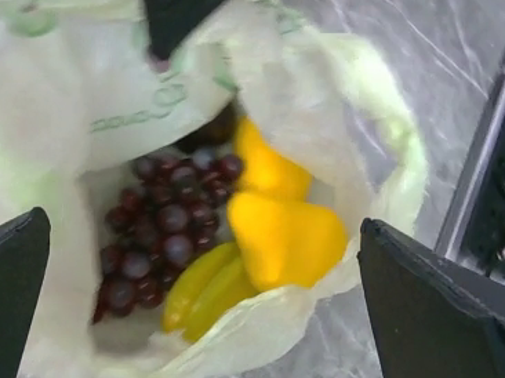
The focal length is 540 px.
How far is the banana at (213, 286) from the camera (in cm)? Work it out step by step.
Real size ≈ 7.6 cm
Edge pixels: (161, 327), (244, 263)
Size in the image = √((244 - 161)² + (327 - 263)²) = 105 px
Depth = focal length · real size / size in the image = 540 · 7.6 / 105 = 39.1 cm
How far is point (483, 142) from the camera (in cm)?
54.1
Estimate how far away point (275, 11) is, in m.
0.314
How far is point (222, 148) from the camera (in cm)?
44.0
